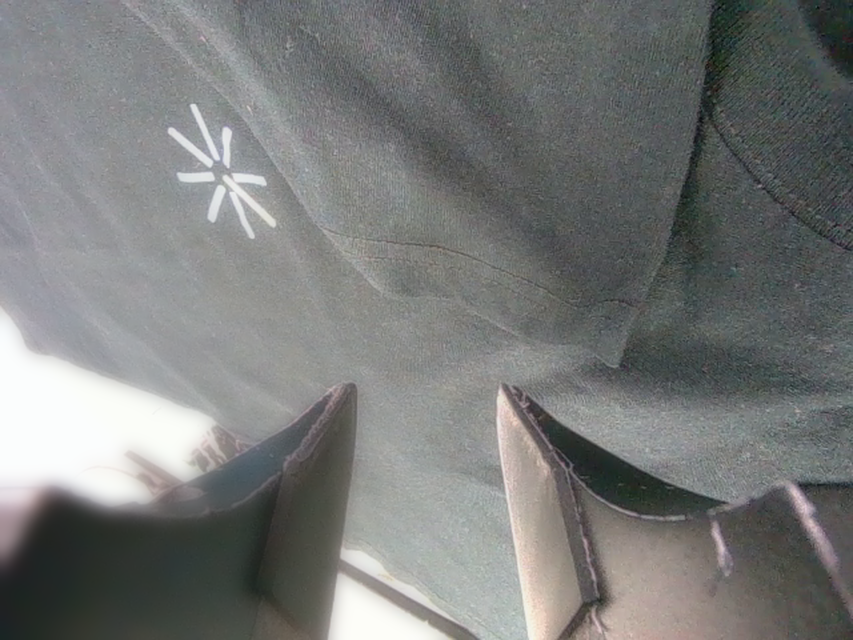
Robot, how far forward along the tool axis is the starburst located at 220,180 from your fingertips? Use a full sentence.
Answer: In the gripper's forward direction, the gap from the tips to the starburst located at 220,180 measures 94 mm.
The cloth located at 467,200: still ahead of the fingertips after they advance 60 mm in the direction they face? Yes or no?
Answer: no
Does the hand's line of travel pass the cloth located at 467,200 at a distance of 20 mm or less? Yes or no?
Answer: no
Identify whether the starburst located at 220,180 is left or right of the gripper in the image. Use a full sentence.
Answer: Relative to my fingers, the starburst located at 220,180 is on my left.
